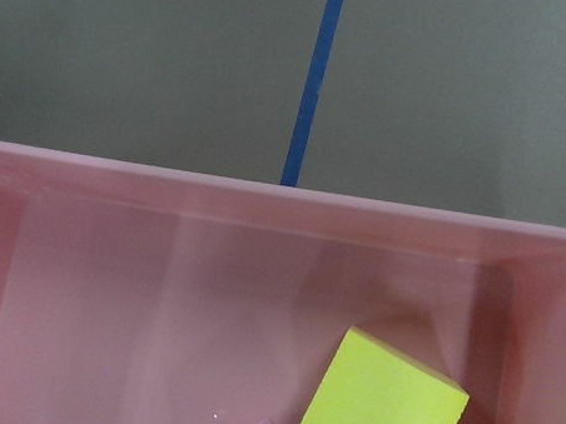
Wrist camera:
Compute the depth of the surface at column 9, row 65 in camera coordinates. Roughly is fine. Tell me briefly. 42cm from the camera.
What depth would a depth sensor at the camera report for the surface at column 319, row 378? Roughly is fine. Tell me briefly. About 35cm from the camera.
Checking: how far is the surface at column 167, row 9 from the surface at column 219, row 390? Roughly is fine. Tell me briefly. Somewhere around 26cm.
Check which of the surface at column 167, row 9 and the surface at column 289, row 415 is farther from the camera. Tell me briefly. It's the surface at column 167, row 9.
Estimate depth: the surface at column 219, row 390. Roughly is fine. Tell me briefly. I'd estimate 36cm.
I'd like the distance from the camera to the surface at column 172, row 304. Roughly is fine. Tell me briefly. 37cm, roughly.
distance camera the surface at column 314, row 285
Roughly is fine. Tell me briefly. It's roughly 36cm from the lens.
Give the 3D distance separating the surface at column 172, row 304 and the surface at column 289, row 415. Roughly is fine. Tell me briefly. Close to 10cm.
